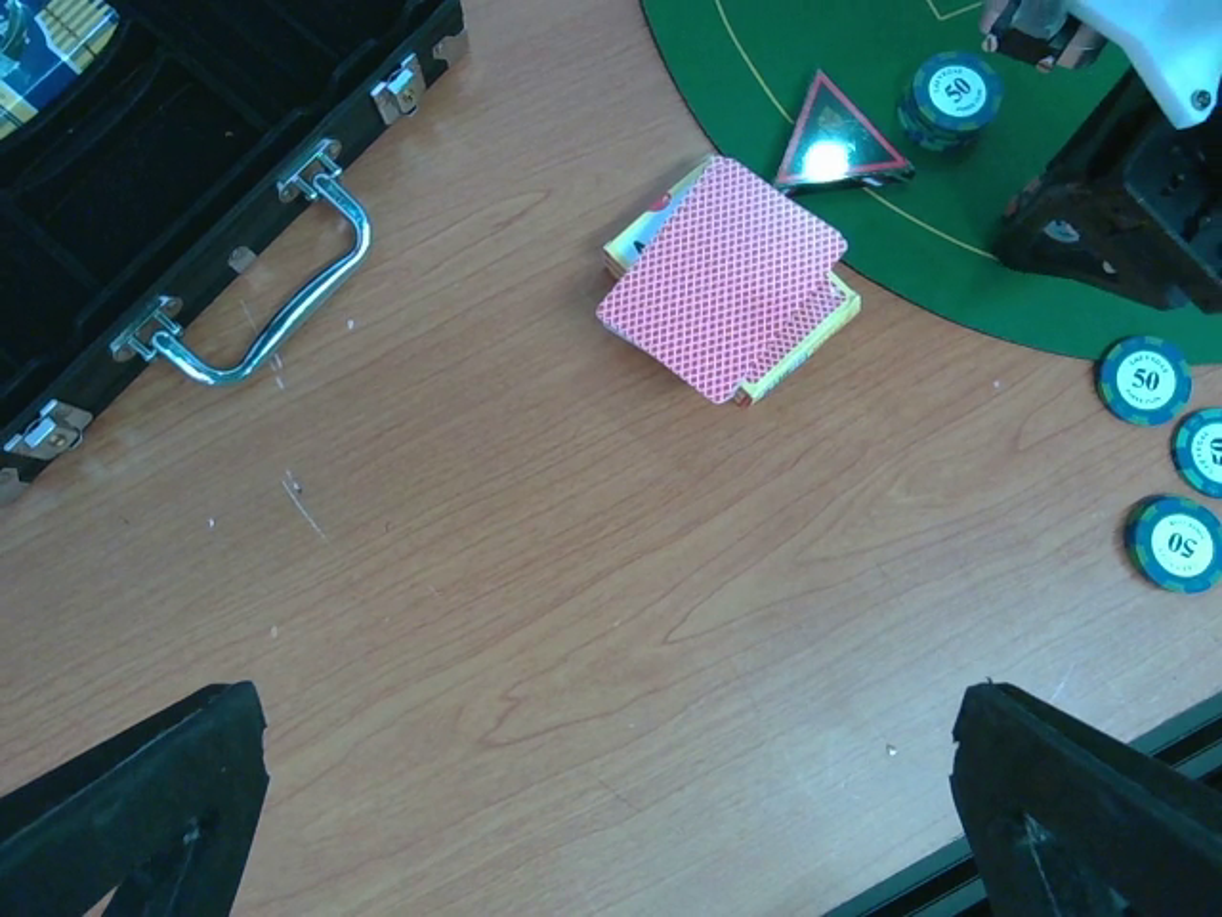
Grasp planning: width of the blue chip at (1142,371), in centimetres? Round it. Roughly 4 centimetres.
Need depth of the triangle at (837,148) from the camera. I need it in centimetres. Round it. The camera is 33 centimetres from the triangle at (837,148).
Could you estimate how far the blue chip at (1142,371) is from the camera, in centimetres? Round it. It's roughly 32 centimetres from the lens.
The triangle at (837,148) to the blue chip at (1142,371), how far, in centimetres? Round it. About 17 centimetres, straight-line.
